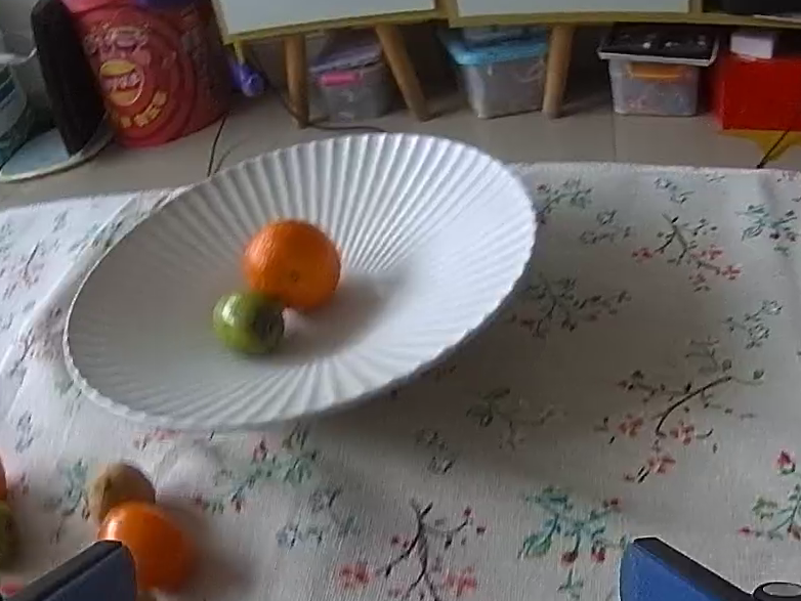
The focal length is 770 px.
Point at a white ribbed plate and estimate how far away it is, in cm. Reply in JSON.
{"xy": [432, 225], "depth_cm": 35.0}
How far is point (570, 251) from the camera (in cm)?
36.4
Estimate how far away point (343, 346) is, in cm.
32.1
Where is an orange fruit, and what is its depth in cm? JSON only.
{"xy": [290, 262], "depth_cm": 33.0}
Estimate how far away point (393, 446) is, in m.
0.289
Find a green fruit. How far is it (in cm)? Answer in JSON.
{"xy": [250, 323], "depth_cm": 31.9}
